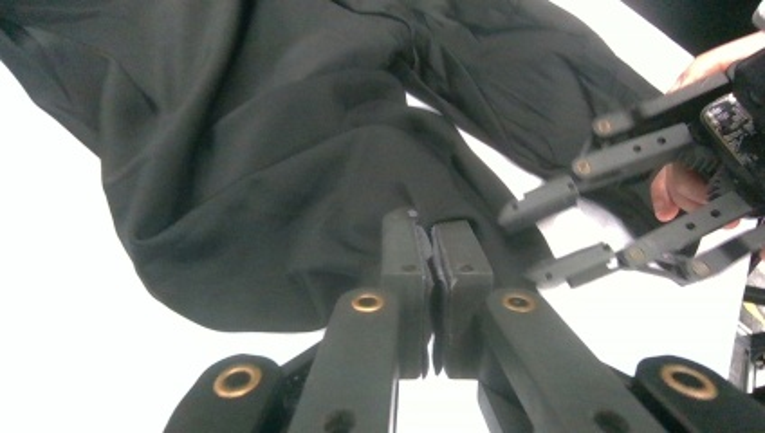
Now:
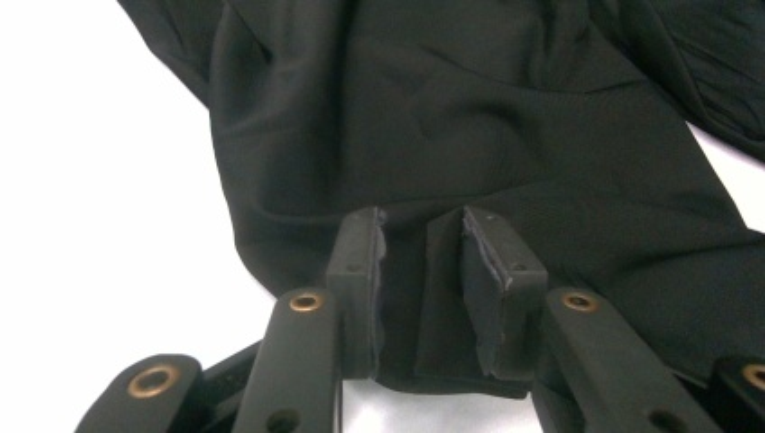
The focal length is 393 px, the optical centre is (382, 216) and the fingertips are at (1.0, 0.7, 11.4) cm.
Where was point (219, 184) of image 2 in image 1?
[113, 229]
